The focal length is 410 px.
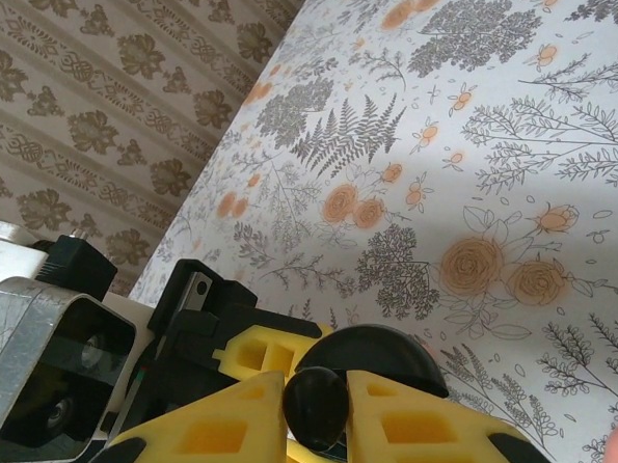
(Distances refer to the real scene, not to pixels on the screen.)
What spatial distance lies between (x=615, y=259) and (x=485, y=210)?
0.079 m

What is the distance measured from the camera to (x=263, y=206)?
18.41 inches

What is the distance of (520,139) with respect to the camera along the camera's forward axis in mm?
268

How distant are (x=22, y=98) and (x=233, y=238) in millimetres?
383

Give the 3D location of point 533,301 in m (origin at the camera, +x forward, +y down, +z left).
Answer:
(0.217, 0.038, -0.121)

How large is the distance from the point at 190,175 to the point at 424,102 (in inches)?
19.12

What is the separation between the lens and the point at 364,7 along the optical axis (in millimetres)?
517

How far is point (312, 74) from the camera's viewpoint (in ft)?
1.754

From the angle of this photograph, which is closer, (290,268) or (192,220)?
(290,268)

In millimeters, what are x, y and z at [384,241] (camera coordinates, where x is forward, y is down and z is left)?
(312, 8, -58)

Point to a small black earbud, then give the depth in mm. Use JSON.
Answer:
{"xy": [313, 411], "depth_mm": 82}

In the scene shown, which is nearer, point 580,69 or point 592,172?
point 592,172

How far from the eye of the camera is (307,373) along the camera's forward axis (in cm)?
8.7

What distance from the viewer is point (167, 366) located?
149mm

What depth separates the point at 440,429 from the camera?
2.69 inches

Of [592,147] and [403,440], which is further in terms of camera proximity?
[592,147]

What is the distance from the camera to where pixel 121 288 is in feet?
2.325
